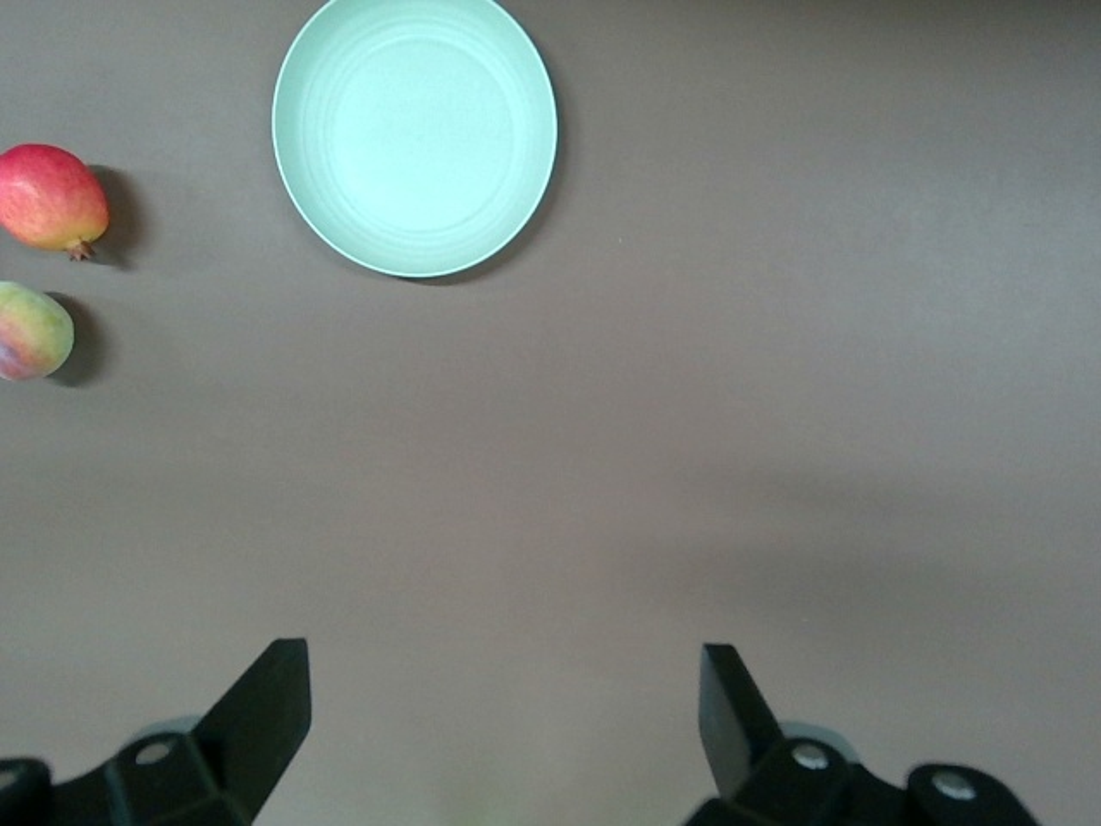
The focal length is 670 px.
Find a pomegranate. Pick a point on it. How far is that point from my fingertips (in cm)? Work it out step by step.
Where the fingertips would meet: at (510, 658), depth ≈ 16.4 cm
Pomegranate: at (52, 197), depth ≈ 50.9 cm
Ahead = object depth - fingertip depth = 50.9 - 16.4 = 34.5 cm
Right of the fingertips ≈ -37.7 cm
Down from the fingertips ≈ -22.9 cm
Straight-line distance = √(ahead² + right² + down²) = √(34.5² + (-37.7)² + (-22.9)²) = 56.0 cm
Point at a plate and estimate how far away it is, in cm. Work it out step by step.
Position in the image: (415, 121)
Edges: (274, 138), (556, 138)
Size in pixels = 556 - 274 = 282 px
Actual size ≈ 22.7 cm
Depth = focal length × actual size / size in pixels = 670 × 22.7 / 282 = 53.9 cm
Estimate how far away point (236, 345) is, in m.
0.587
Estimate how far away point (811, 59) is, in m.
0.529
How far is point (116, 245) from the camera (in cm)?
57.6
